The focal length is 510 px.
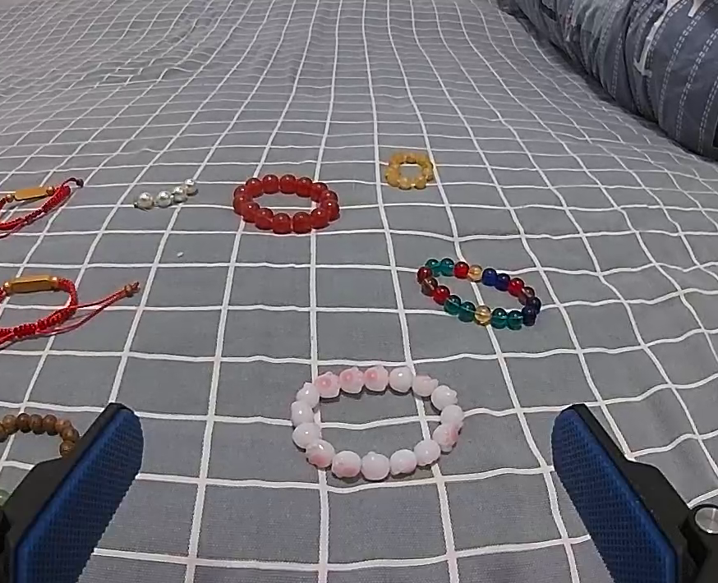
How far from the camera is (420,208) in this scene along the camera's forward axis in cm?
36.9

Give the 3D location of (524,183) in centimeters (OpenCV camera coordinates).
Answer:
(14.3, -9.2, 41.3)

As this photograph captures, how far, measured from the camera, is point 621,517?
0.077 m

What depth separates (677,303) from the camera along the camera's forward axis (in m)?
0.296

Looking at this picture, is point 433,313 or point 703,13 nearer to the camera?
point 433,313

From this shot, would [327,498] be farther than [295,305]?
No

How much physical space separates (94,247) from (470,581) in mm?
298

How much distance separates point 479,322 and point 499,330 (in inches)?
0.50

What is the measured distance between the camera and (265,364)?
9.81 inches

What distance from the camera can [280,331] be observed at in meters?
0.268

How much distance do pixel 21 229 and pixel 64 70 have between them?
21.72 inches

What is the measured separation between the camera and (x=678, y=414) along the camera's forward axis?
227mm

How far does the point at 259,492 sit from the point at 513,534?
0.343 feet

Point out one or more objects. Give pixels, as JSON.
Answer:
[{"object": "pink bracelet", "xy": [376, 421]}]

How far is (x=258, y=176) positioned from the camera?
1.309ft

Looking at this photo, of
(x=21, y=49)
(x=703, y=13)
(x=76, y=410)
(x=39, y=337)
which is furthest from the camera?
(x=21, y=49)

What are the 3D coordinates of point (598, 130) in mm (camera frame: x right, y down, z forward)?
(299, -198, 557)

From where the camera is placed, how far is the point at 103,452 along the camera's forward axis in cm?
8.9
